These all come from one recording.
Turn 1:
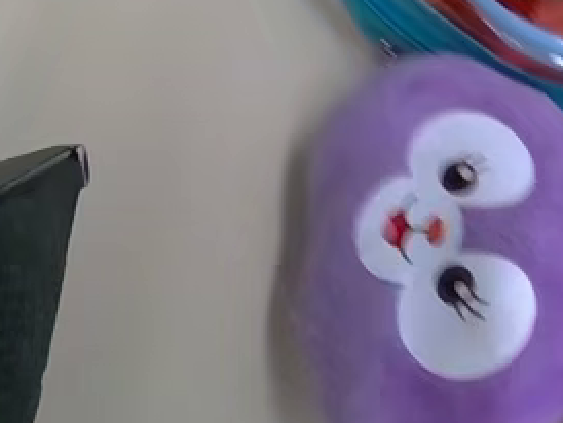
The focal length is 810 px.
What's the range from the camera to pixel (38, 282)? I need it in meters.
0.088 meters
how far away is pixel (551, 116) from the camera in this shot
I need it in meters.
0.172 meters
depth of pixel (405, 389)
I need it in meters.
0.154 meters
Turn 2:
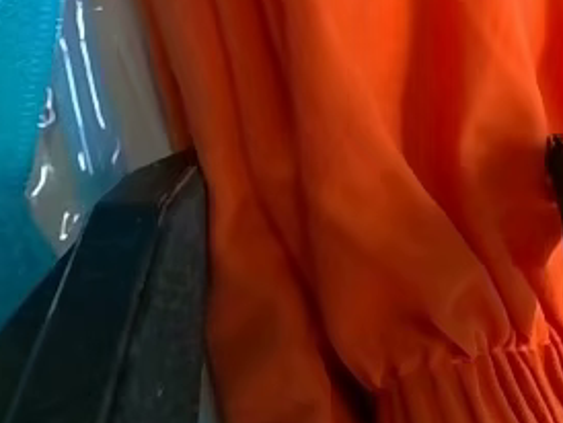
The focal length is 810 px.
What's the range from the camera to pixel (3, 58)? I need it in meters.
0.091 meters
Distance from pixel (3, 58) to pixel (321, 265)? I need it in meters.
0.042 meters
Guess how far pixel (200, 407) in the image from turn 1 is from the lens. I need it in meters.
0.179 meters
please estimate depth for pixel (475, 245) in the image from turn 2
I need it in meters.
0.097 meters
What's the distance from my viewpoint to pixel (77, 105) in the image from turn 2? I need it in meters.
0.100 meters
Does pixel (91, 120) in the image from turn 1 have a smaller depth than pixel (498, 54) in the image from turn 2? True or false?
false
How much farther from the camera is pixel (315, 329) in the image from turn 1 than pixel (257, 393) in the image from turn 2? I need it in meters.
0.072 meters
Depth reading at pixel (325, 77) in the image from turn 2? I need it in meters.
0.090 meters
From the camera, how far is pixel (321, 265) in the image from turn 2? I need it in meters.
0.093 meters
